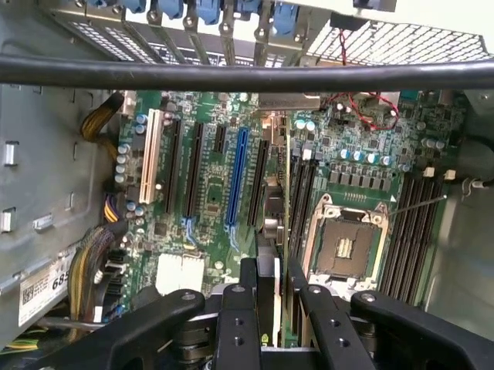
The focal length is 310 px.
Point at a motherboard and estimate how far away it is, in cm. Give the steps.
Location: (203, 169)
Edge pixels: (125, 199), (426, 200)
Span in pixels = √((426 - 125)² + (200 - 199)²) = 301 px
Physical span ≈ 28.8 cm
Distance from the camera = focal length × physical span / span in pixels = 310 × 28.8 / 301 = 29.7 cm
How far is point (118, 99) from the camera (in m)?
0.229
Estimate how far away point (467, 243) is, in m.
0.265
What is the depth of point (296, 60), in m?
0.193
